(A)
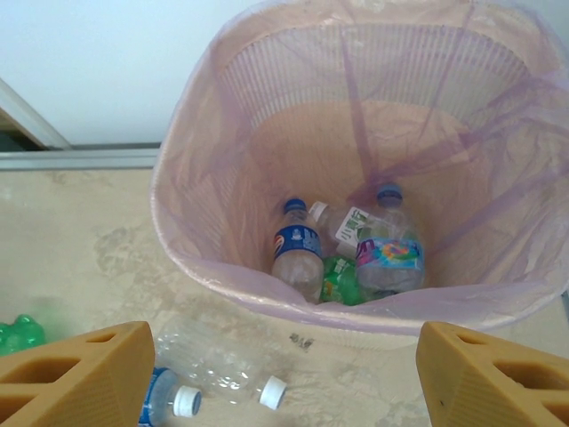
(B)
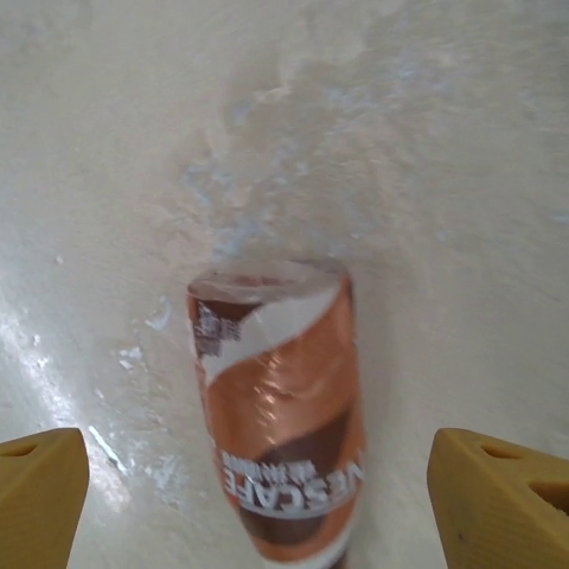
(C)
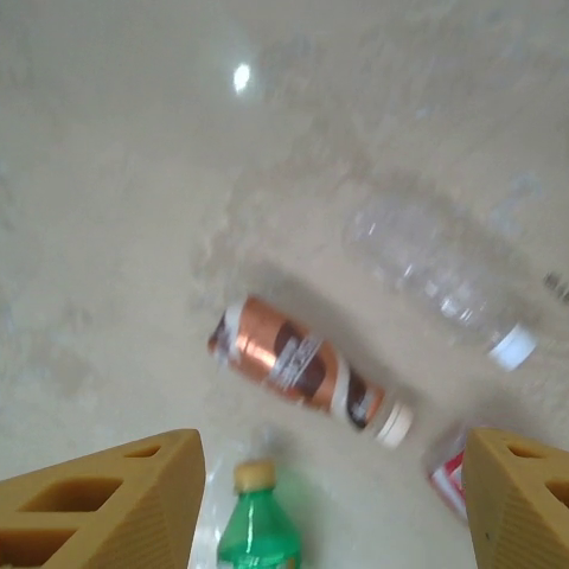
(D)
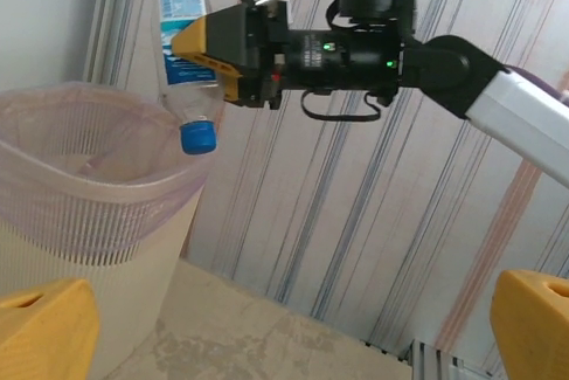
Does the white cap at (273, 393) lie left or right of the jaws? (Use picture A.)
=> Left.
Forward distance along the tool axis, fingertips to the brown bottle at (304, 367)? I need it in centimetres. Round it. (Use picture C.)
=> 21cm.
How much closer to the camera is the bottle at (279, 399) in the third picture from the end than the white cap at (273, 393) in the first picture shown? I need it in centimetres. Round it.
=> 24cm.
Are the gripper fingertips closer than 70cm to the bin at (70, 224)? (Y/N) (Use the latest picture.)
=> Y.
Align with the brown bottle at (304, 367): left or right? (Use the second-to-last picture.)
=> Left.
